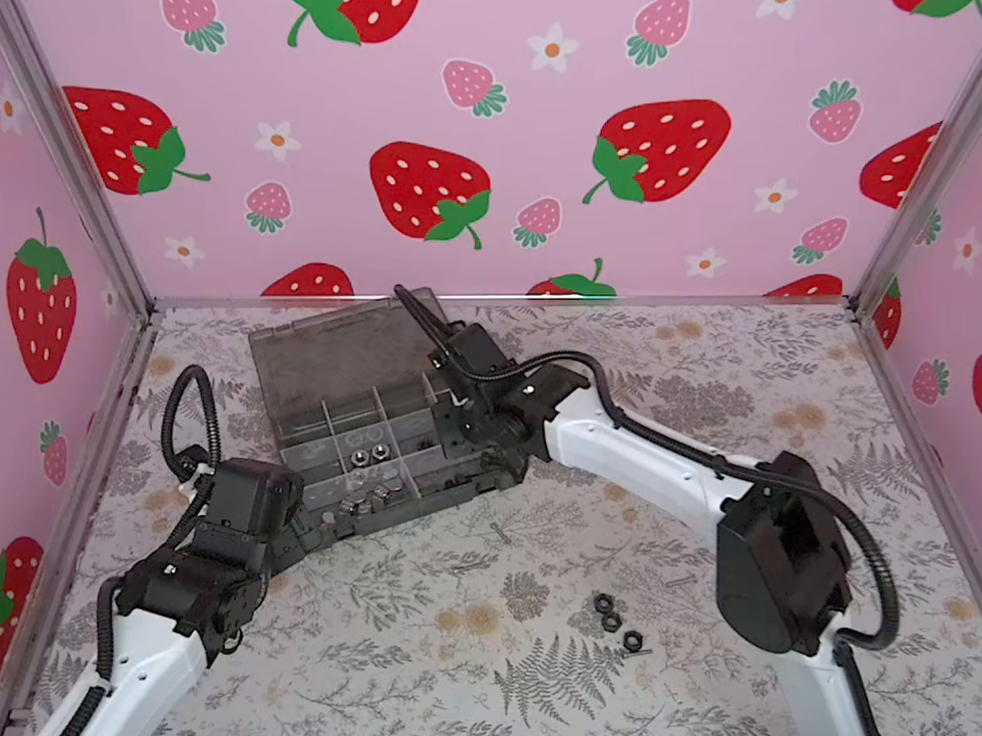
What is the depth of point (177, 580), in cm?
55.4
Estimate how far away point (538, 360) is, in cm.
72.8
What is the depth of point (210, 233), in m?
1.17
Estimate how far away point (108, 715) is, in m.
0.47
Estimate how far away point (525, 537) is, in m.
0.97
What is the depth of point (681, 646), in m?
0.88
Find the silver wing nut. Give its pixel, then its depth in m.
(357, 507), 0.982 m
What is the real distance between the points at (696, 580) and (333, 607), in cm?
44.4
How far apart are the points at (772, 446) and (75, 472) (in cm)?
98.7
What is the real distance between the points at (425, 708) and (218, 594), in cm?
38.4
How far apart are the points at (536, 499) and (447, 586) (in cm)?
16.9
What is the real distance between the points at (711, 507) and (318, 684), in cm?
52.5
